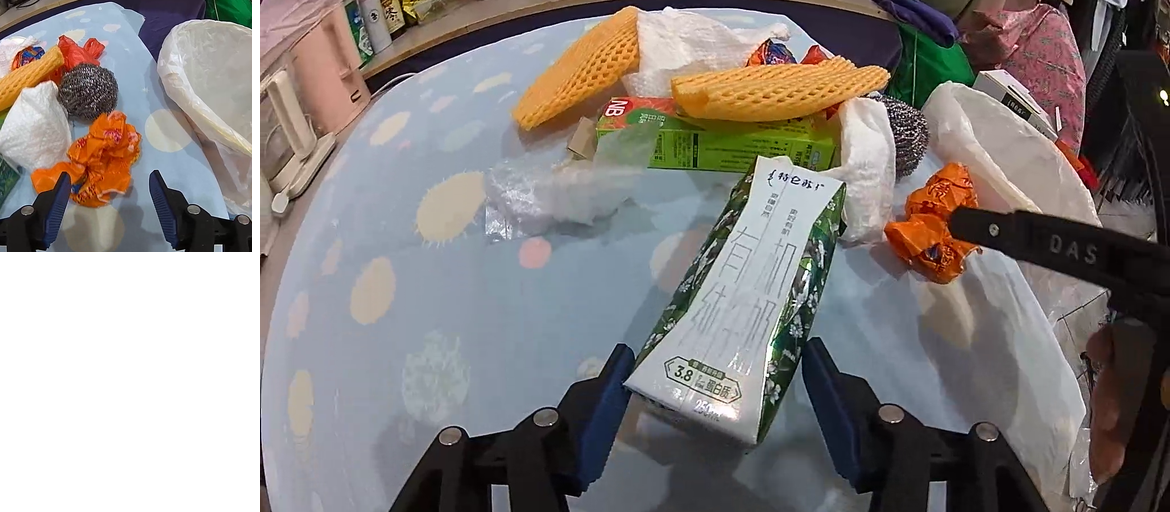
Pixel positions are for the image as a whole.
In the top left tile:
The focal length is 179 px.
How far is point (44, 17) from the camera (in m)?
0.450
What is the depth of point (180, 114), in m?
0.180
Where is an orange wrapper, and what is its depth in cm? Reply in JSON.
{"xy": [103, 157], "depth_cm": 13.9}
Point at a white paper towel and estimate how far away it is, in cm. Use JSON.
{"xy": [35, 128], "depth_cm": 14.9}
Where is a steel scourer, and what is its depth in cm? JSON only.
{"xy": [89, 92], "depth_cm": 16.0}
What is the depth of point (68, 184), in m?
0.111
